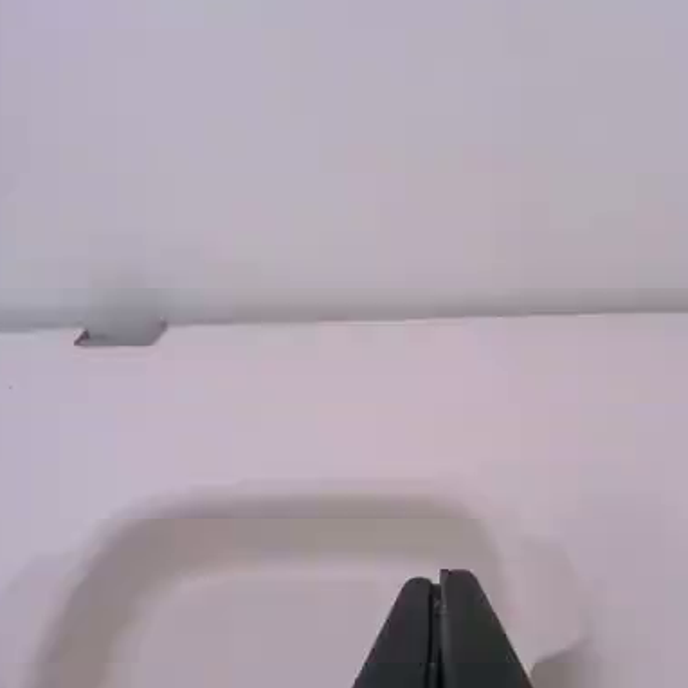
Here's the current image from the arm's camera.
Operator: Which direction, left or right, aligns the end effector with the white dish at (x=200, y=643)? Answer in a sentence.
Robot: From the hand's current position, the white dish at (x=200, y=643) is to the left.
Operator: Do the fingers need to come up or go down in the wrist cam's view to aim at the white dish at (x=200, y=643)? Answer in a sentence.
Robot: In the gripper's camera frame, the direction toward the white dish at (x=200, y=643) is down.
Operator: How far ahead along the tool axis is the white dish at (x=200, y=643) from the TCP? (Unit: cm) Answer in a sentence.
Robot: Along the gripper's pointing direction, the white dish at (x=200, y=643) lies ahead of the fingertips by 15.7 centimetres.
